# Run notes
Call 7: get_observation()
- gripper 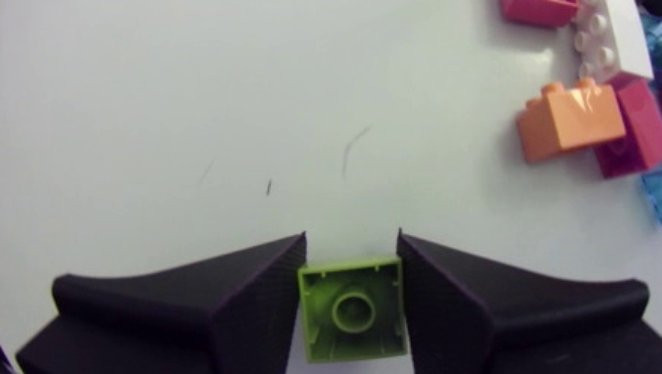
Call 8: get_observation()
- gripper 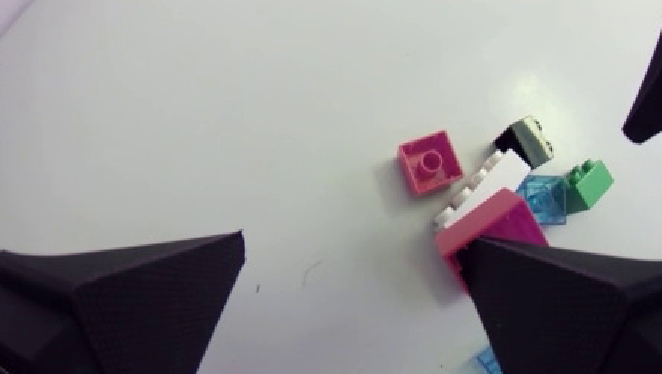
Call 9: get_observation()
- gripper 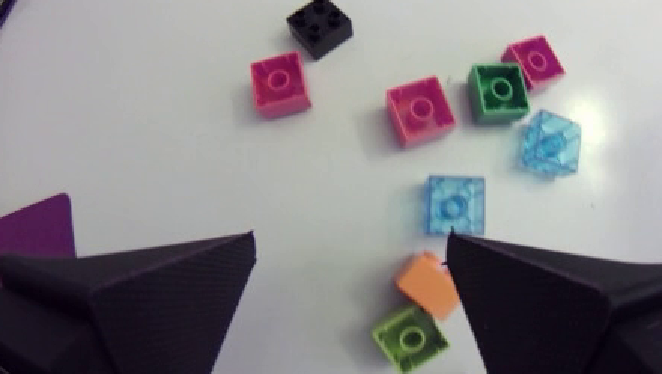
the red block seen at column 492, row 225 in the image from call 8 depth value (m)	0.097
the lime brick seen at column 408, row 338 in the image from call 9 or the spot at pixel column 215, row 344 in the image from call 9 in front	spot at pixel column 215, row 344 in the image from call 9
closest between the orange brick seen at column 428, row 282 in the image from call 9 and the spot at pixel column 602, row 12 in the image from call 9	orange brick seen at column 428, row 282 in the image from call 9
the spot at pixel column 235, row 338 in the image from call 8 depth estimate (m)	0.213
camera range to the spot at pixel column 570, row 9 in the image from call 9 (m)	0.199
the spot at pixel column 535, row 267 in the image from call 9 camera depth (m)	0.064
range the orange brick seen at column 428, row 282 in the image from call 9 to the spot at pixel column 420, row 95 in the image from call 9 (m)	0.105
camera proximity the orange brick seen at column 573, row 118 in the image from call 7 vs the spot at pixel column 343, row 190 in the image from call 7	orange brick seen at column 573, row 118 in the image from call 7
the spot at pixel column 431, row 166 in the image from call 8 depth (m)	0.205
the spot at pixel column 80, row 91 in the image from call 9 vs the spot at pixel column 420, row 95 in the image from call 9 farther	spot at pixel column 80, row 91 in the image from call 9
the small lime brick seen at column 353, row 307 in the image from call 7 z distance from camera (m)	0.109
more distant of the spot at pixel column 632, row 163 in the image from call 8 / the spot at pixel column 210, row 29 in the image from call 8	spot at pixel column 210, row 29 in the image from call 8
